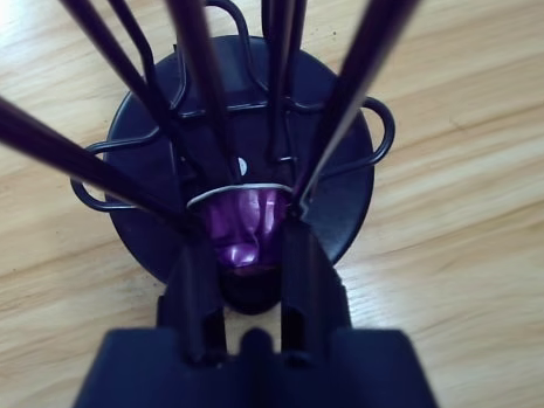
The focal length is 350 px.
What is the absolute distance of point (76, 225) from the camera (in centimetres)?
14.7

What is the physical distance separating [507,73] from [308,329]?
0.504ft

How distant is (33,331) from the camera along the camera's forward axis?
0.14 meters

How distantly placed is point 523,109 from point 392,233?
0.254 ft

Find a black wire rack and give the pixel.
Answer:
[243, 174]

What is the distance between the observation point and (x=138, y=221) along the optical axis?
0.14 m

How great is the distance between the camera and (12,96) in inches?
6.14

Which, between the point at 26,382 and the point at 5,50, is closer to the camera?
the point at 26,382

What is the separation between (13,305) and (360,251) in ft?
0.50

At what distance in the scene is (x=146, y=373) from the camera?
0.159 ft

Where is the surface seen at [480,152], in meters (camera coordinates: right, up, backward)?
(0.088, 0.021, -0.155)

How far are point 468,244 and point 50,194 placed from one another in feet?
0.59

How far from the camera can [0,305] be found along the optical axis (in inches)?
5.54

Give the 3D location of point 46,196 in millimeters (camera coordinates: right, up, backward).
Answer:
(-99, 3, -149)

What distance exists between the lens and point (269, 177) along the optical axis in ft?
0.47

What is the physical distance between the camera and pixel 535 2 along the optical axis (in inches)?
6.56

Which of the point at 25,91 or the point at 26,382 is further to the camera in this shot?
the point at 25,91
